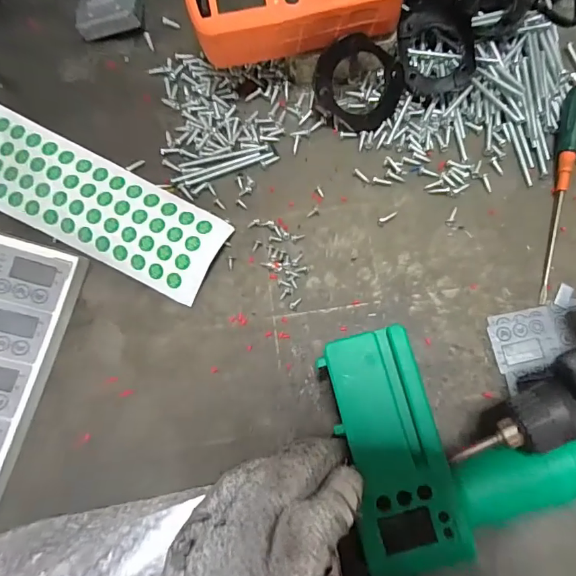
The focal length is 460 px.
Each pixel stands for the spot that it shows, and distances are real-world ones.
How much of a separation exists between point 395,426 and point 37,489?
0.207m

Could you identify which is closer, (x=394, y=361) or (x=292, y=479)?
(x=292, y=479)

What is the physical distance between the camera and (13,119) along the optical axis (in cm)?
32.7

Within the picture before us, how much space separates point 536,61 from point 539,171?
8.0cm

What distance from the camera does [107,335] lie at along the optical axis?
0.299 metres

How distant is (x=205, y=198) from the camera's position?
31.3cm

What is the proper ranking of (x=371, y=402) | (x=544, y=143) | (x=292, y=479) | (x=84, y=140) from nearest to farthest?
(x=292, y=479), (x=371, y=402), (x=544, y=143), (x=84, y=140)

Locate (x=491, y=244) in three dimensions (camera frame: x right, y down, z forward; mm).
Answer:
(132, -28, 284)

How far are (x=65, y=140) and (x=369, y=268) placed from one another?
21.9 cm

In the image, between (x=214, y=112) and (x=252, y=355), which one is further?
(x=214, y=112)

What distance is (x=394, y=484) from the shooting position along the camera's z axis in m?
0.214

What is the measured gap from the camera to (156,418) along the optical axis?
0.931 feet

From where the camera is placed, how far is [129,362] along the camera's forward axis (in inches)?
11.55

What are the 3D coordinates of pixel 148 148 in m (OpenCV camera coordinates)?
(-0.093, -0.095, 0.325)

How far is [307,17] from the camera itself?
0.884 ft

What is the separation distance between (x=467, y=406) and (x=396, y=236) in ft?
0.372

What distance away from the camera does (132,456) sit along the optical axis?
279 millimetres

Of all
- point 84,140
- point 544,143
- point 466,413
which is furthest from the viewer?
point 84,140

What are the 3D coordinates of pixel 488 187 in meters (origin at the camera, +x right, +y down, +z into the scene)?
(0.135, -0.068, 0.294)

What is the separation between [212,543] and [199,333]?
0.123 m

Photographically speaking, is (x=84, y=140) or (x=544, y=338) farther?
(x=84, y=140)

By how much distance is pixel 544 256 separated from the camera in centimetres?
27.7

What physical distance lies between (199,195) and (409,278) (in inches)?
5.85
